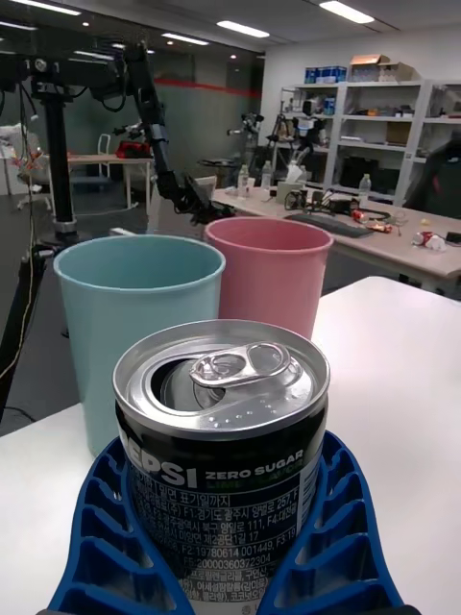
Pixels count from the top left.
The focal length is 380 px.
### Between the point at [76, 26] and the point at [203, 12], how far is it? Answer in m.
2.069 m.

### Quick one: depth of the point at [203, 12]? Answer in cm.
587.2 cm.

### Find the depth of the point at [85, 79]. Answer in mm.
614 mm.

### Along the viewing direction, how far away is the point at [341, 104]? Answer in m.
6.669 m.

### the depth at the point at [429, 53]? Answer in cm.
589.1 cm.

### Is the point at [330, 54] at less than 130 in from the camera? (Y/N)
N.

